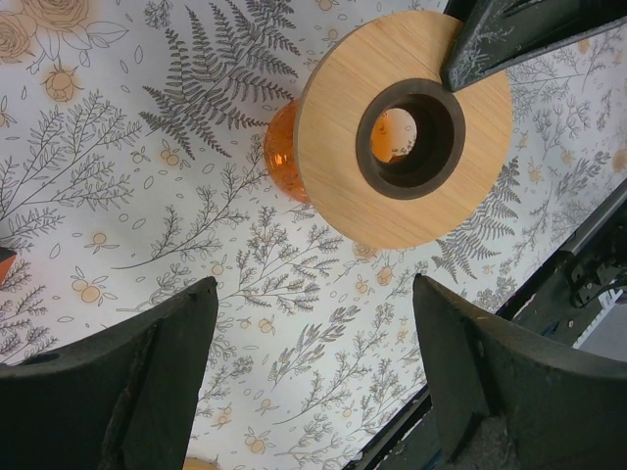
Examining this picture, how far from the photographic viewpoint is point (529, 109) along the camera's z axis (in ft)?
1.401

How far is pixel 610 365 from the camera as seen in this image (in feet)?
0.219

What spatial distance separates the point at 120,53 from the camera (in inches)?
10.55

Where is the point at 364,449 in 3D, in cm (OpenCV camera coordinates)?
(4.9, 22.8, 40.6)

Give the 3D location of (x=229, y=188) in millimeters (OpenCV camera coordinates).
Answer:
(-73, -39, 311)

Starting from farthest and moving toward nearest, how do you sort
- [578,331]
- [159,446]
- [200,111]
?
[578,331], [200,111], [159,446]

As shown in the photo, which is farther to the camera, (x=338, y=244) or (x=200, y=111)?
(x=338, y=244)

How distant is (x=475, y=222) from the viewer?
1.376 ft

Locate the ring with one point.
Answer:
[338, 186]

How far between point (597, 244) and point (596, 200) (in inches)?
2.27

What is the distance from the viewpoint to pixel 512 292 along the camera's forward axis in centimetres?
45.8

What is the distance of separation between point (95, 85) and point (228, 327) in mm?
209

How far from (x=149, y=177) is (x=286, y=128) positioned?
0.110 metres

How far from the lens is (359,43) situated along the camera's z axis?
17.3cm

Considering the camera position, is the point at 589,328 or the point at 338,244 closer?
the point at 338,244

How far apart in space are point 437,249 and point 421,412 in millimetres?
186

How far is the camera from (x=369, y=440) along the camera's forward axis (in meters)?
0.406

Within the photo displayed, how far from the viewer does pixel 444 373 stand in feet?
0.371
